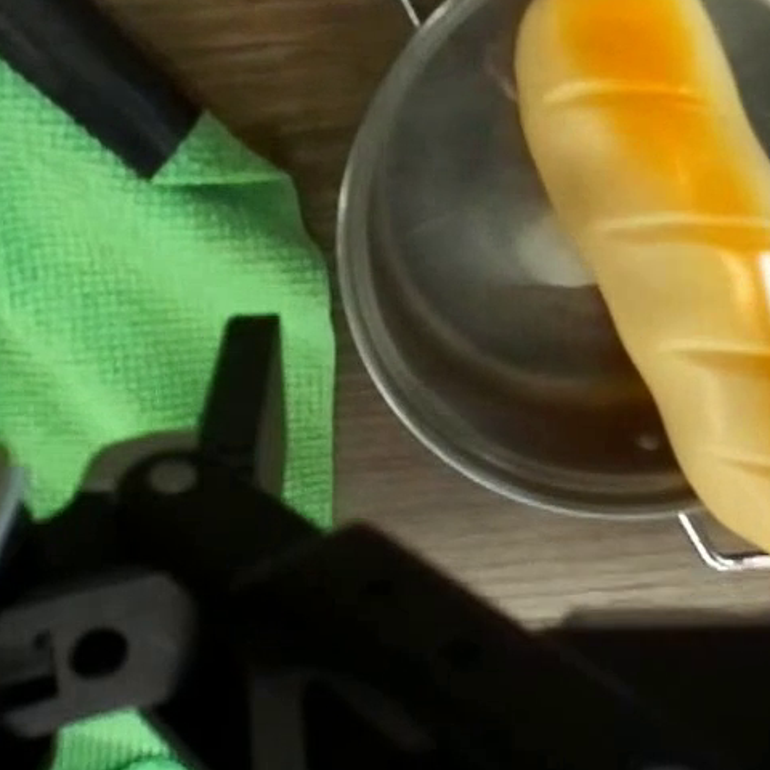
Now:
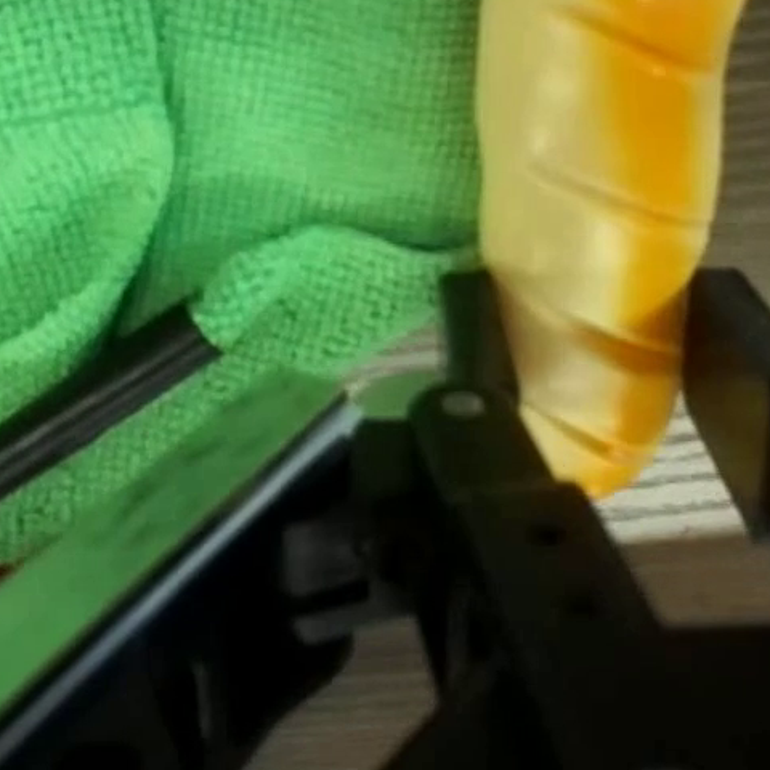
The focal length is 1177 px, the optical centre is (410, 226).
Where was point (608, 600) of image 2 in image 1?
on the gripper
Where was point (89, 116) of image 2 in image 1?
out of view
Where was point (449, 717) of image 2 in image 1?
on the gripper
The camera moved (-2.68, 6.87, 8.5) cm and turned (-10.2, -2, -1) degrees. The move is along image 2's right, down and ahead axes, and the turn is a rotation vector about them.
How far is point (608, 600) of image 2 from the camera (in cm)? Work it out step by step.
Match in image 1: it moves with the camera, so can't triangulate
Depth by eye ≈ 8.9 cm
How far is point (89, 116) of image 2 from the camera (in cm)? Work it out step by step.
Match in image 1: out of view, so can't triangulate
Depth by eye ≈ 16.0 cm
